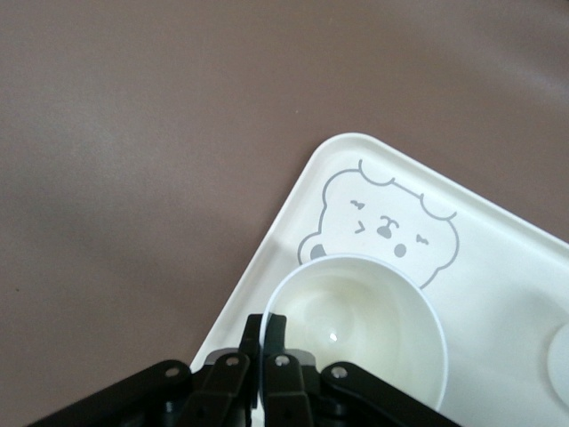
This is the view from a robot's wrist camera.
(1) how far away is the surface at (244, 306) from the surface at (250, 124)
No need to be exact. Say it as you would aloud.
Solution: One hundred twenty-nine millimetres
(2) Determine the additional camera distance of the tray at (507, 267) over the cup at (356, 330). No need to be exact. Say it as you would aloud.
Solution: Thirty-five millimetres
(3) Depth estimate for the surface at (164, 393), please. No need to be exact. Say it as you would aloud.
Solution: One hundred four millimetres
